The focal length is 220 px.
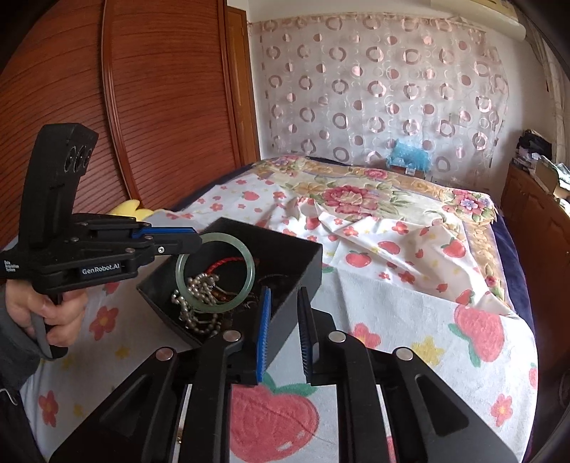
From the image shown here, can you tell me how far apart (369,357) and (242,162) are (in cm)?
140.2

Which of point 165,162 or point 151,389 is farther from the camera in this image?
point 165,162

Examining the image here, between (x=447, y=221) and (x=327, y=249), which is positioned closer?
(x=327, y=249)

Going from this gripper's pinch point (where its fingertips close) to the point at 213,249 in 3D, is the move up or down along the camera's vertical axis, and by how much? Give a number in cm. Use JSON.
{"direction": "up", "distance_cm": 2.6}

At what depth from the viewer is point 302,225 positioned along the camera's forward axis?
761mm

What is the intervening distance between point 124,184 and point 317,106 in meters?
1.675

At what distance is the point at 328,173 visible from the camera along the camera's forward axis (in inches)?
46.95

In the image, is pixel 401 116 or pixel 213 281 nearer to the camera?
pixel 213 281

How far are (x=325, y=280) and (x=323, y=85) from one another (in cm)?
192.9

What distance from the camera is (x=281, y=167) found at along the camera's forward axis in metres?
1.232

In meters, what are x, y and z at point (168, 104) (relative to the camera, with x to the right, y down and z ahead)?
(-0.523, -0.614, 0.755)

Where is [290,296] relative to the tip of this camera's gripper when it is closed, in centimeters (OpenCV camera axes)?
(0.4, 0.4, 2.2)

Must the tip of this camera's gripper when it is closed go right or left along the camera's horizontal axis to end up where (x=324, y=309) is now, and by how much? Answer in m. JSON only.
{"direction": "right", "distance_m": 0.038}

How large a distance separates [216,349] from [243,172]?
1210mm

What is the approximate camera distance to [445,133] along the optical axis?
125.5 centimetres

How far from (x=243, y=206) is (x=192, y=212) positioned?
0.705 ft

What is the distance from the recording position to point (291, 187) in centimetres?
107.5

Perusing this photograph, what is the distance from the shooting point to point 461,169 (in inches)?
51.17

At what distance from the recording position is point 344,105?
1.570 m

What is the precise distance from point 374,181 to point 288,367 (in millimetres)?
1112

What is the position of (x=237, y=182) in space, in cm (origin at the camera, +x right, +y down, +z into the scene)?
(-22.8, -28.4, 104.1)

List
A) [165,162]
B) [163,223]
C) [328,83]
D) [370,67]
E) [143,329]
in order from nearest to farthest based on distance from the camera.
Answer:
1. [143,329]
2. [163,223]
3. [165,162]
4. [370,67]
5. [328,83]

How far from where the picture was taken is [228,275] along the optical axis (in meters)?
0.241

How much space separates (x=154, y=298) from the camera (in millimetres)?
182

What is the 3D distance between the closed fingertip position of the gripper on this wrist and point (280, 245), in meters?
0.091

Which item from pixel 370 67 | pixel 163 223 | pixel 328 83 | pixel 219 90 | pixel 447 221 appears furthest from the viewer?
pixel 328 83

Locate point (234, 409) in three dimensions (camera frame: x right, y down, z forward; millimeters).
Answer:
(-38, 130, 129)
